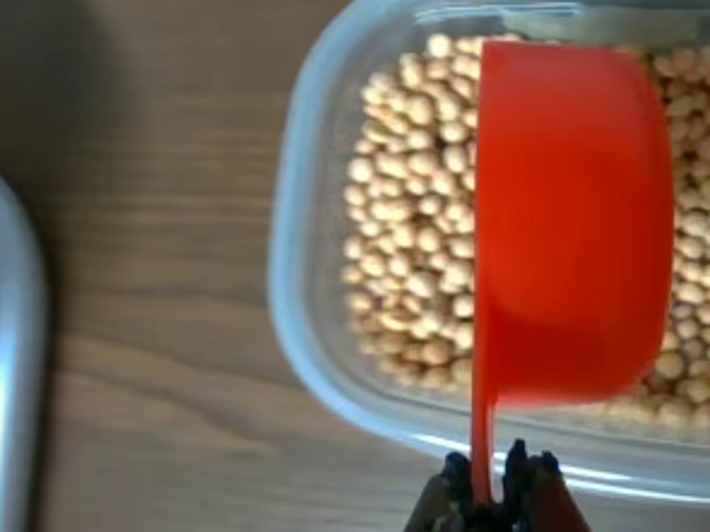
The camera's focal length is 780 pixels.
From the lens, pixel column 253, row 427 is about 28.1cm away.
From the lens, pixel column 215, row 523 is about 28.5cm away.
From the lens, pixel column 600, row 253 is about 9.2cm away.
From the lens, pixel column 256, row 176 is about 29.0cm away.
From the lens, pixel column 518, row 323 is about 9.2cm away.
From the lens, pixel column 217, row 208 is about 29.6cm away.
